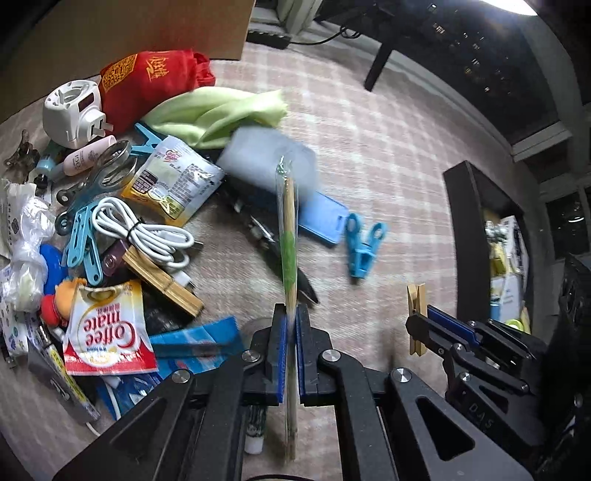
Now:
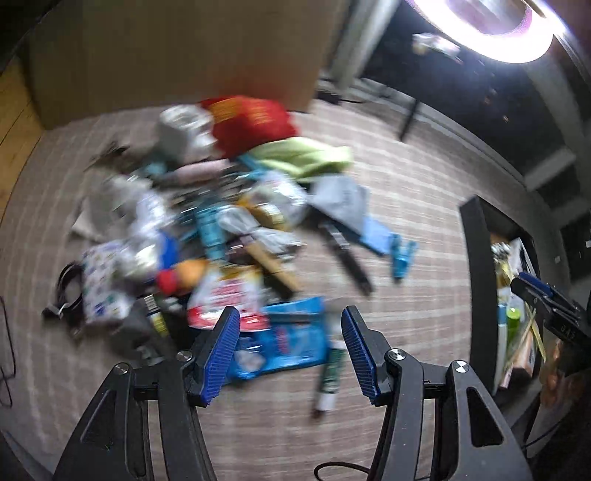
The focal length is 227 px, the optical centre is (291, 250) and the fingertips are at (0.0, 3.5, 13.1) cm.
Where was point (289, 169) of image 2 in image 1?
[192, 132]
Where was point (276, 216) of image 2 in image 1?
[167, 203]
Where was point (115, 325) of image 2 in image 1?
[27, 357]
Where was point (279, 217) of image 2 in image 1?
[171, 205]
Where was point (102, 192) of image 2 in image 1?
[5, 203]
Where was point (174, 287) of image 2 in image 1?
[54, 318]
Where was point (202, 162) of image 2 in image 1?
[87, 145]
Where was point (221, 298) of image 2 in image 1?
[93, 333]
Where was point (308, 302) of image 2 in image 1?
[217, 326]
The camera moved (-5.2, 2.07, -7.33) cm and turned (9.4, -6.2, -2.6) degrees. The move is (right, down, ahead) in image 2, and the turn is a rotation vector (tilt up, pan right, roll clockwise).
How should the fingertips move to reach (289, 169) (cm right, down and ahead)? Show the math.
Same point in image 1: (192, 132)
Lens distortion: too large to triangulate
Depth ≈ 23.3 cm
Right of the camera ≈ -0.2 cm
Down from the camera ≈ -8.6 cm
Offset = (right, down, depth) - fingertips = (-0.2, -8.6, 23.3) - (0.0, 3.5, 13.1) = (-0.2, -12.1, 10.2) cm
Between the fingers? no
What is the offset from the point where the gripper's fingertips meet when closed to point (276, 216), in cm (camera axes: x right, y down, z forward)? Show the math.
Same point in image 1: (167, 203)
Lens distortion: too large to triangulate
Depth ≈ 21.6 cm
Right of the camera = (x - centre x) · depth / focal length = (276 - 291) · 21.6 / 227 = -1.4 cm
Down from the camera = (y - centre y) · depth / focal length = (216 - 250) · 21.6 / 227 = -3.2 cm
Offset = (right, down, depth) - fingertips = (-1.4, -3.2, 21.6) - (0.0, 3.5, 13.1) = (-1.4, -6.7, 8.5) cm
Between the fingers? no
